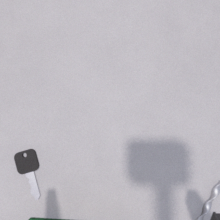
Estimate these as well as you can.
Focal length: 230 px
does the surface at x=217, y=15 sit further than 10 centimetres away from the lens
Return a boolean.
true
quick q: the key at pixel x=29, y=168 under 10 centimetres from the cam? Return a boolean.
false
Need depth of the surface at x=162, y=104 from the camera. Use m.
0.200
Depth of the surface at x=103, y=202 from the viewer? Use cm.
19.6
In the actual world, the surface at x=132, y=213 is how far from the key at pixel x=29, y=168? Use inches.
3.8
